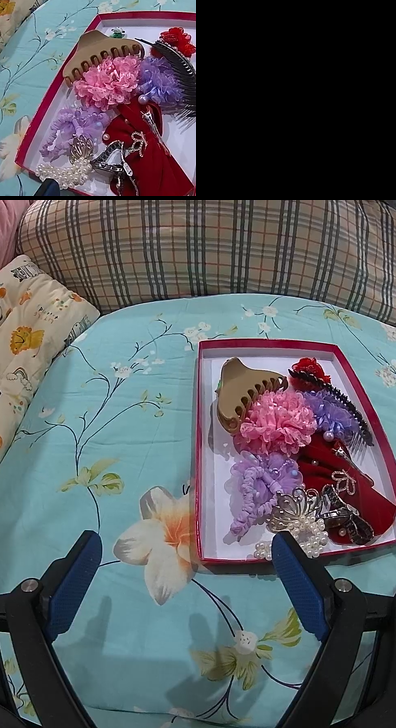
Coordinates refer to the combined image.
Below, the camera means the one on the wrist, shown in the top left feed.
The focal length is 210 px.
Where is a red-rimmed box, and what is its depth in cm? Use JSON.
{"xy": [157, 14], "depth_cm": 30.5}
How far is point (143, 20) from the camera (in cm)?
32.1
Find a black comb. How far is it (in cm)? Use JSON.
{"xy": [191, 85], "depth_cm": 22.2}
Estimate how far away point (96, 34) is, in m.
0.27
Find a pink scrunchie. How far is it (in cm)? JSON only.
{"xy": [109, 82], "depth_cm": 24.2}
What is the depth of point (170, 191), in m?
0.18
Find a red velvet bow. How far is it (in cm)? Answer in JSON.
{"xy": [157, 163], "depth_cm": 19.6}
